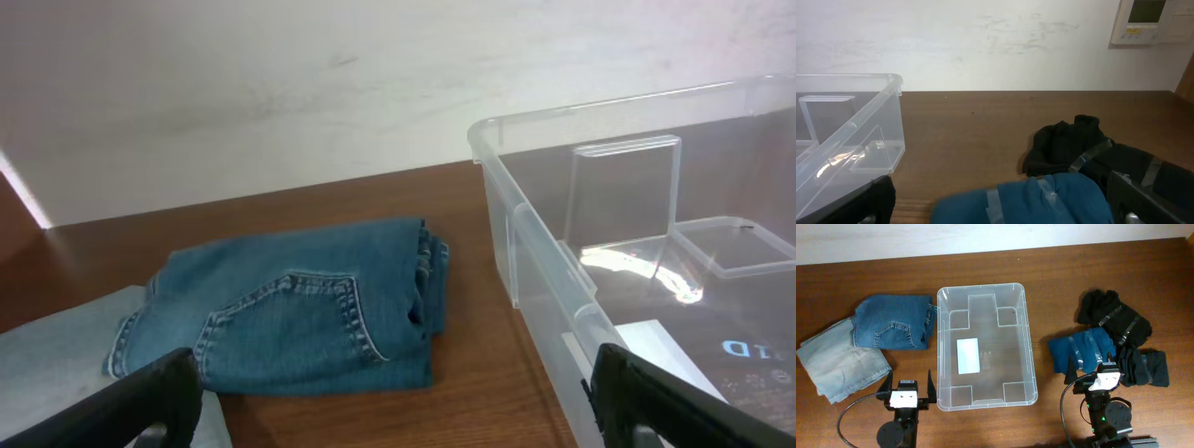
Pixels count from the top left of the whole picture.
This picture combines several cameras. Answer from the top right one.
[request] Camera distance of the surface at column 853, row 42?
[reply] 55.8 centimetres
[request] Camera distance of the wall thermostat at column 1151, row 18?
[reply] 55.3 centimetres
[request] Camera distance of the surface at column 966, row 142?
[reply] 41.2 centimetres
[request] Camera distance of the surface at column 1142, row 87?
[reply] 65.4 centimetres
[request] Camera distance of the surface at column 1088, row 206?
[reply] 20.9 centimetres
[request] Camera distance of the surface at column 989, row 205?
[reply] 20.7 centimetres
